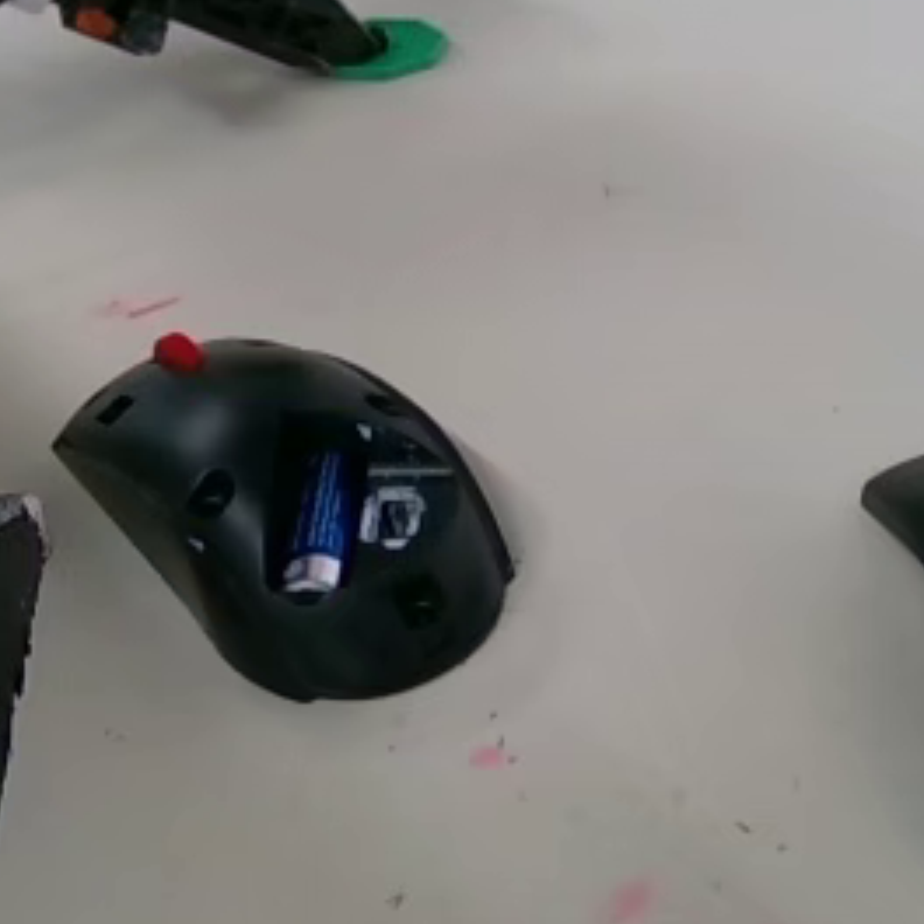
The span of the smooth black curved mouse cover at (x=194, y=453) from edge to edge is 5.8 cm.
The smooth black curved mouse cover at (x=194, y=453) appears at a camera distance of 26.5 cm.
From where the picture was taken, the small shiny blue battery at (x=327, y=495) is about 25.6 cm away.
